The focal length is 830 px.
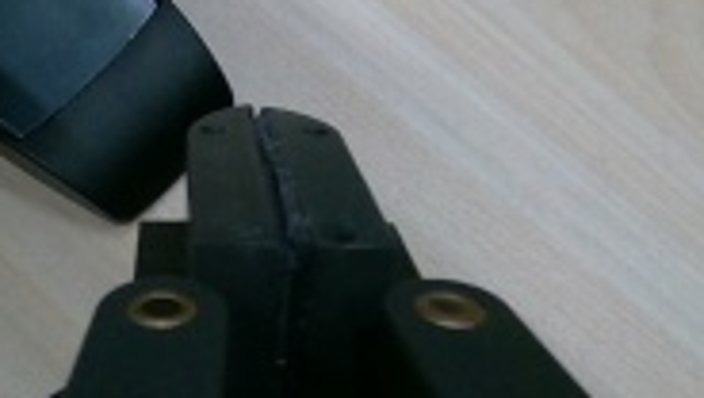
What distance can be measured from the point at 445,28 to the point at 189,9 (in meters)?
0.060

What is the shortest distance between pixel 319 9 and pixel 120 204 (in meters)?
0.067

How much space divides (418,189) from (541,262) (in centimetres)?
2.9

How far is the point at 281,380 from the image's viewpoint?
0.079 meters

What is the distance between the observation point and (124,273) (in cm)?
17.1

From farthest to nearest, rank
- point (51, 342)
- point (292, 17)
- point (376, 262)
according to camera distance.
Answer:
point (292, 17)
point (51, 342)
point (376, 262)

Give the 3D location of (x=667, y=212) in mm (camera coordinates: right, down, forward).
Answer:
(67, 2, 199)

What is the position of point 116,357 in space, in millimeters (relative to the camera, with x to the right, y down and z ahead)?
(-18, 12, 62)

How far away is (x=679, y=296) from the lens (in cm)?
19.5

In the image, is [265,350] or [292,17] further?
[292,17]

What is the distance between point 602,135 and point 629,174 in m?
0.010

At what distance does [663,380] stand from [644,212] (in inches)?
1.39

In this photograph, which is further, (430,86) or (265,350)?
(430,86)

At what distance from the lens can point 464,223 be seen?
18.9 centimetres

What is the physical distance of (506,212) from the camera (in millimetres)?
192

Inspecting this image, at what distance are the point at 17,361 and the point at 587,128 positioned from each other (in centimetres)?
13.5

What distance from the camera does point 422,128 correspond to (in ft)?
0.635

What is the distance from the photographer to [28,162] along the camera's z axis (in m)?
0.159

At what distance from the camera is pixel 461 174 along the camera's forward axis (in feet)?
0.631

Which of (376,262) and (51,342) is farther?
(51,342)

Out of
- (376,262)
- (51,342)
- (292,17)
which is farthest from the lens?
(292,17)

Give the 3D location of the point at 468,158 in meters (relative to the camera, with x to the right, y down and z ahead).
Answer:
(0.025, -0.009, 0.194)

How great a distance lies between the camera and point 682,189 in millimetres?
202
